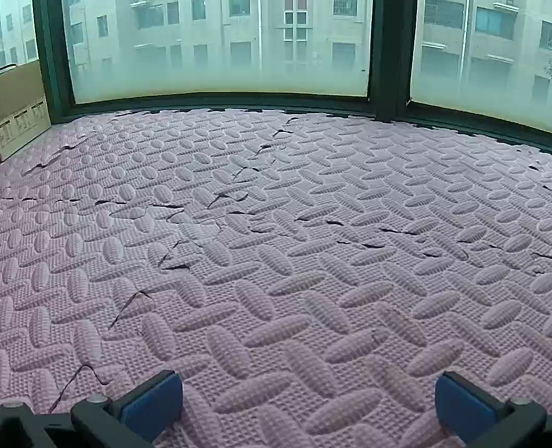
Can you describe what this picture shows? A gripper's two fingers reach in over a textured pinkish-purple foam mat made of joined tiles, with dark-framed windows behind it and a pale building outside.
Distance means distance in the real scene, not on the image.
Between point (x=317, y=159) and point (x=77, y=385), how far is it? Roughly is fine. 0.28 m.
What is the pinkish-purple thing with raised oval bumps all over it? A foam floor mat
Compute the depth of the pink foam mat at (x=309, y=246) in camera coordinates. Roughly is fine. 0.24 m.
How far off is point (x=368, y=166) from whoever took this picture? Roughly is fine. 0.35 m.
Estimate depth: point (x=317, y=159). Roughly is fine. 0.37 m.
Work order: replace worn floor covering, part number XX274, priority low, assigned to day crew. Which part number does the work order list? XX274
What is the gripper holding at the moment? Nothing, it looks empty
